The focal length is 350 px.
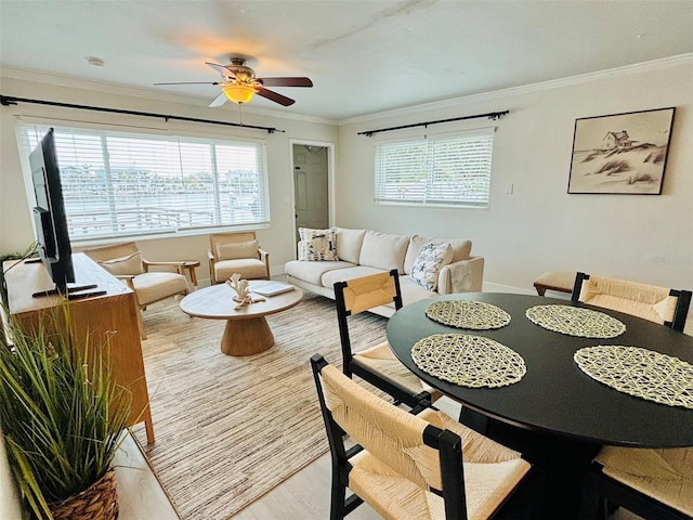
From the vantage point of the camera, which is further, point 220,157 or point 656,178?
point 220,157

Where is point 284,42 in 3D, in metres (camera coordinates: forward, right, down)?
(2.74, -0.49, -1.71)

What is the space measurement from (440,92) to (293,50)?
2.08 meters

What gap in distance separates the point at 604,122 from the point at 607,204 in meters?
0.81

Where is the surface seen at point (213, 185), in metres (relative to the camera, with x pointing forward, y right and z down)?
(4.87, -1.86, -1.04)

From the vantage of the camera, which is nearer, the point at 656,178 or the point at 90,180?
the point at 656,178

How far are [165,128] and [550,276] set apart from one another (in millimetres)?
4729

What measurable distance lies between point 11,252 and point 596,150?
6012mm

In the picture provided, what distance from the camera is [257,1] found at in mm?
2125

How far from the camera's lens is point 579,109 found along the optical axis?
3641mm

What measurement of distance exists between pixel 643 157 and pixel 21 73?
19.8ft

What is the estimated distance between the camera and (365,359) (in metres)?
1.74

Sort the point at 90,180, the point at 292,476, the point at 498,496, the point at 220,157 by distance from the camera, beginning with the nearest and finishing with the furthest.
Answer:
the point at 498,496 → the point at 292,476 → the point at 90,180 → the point at 220,157

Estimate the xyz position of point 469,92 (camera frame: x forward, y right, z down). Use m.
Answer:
(4.22, 1.50, -2.04)

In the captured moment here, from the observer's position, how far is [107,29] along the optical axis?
97.7 inches

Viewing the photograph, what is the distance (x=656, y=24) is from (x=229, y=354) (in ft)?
13.1

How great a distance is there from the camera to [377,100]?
4617 millimetres

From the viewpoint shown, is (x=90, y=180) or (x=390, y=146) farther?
(x=390, y=146)

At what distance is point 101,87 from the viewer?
3.77 m

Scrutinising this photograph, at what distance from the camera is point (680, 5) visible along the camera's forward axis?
2148mm

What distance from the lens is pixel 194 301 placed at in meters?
2.91

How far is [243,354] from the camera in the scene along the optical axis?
288 centimetres

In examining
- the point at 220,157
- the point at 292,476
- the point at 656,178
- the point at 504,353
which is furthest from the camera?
the point at 220,157
